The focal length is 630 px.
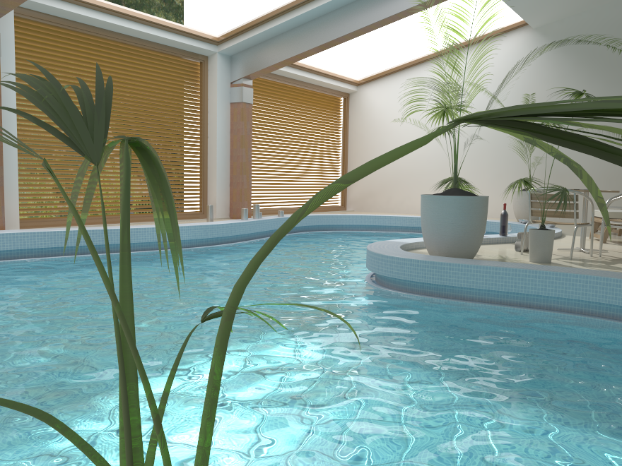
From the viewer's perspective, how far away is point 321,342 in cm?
393

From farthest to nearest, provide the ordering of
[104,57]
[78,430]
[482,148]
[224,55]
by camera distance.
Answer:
[482,148] > [224,55] > [104,57] > [78,430]

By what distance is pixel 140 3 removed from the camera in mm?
21311

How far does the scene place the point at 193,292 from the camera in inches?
220

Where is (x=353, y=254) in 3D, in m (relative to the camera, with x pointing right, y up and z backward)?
(0.59, -0.30, -8.78)

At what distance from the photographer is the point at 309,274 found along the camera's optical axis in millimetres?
6829

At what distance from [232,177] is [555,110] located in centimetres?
1185

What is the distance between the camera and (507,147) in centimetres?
1406

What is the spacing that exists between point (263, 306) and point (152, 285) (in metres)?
1.43

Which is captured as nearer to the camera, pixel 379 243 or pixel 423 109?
pixel 379 243

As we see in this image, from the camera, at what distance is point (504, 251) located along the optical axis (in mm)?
7215

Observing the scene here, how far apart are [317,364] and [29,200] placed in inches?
277

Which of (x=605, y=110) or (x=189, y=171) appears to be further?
(x=189, y=171)

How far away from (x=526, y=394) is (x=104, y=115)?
3015mm

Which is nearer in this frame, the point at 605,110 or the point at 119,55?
the point at 605,110

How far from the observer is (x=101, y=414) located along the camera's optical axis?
267 cm

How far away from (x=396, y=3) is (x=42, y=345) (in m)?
8.14

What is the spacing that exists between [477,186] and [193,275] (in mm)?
9526

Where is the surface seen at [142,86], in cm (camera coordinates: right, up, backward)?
(-286, 248, -1069)

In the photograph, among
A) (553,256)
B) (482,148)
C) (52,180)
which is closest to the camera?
(553,256)

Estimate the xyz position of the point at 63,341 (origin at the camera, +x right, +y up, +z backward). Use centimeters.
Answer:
(-152, -67, -385)

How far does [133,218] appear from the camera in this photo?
34.0 ft

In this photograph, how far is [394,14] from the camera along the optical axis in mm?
10013
